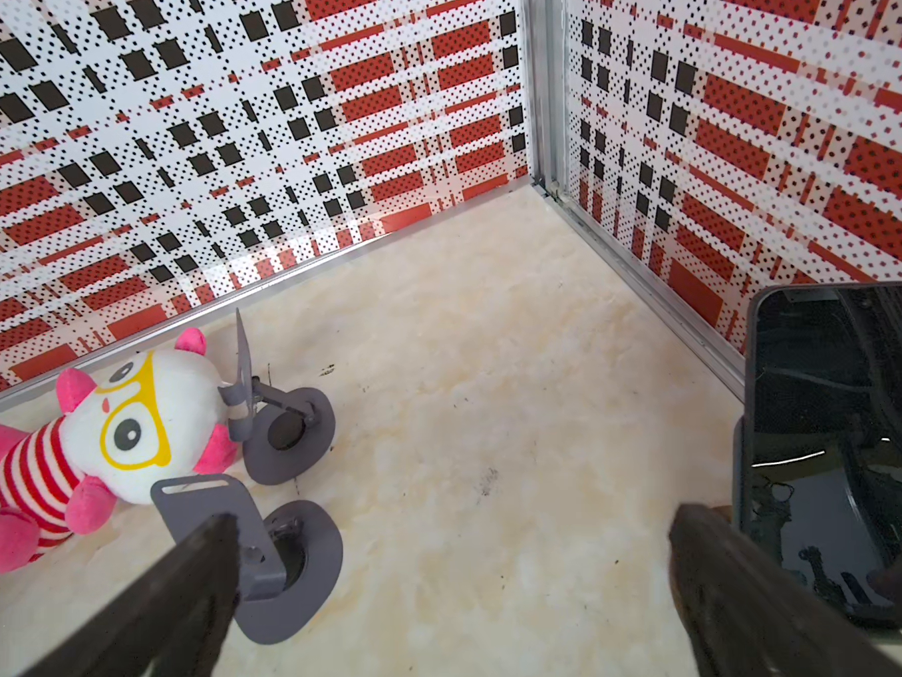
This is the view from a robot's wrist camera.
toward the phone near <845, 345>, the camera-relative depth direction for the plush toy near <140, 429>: closer
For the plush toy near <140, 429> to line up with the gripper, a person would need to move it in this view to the right.
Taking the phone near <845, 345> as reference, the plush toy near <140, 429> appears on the left side in the photo.
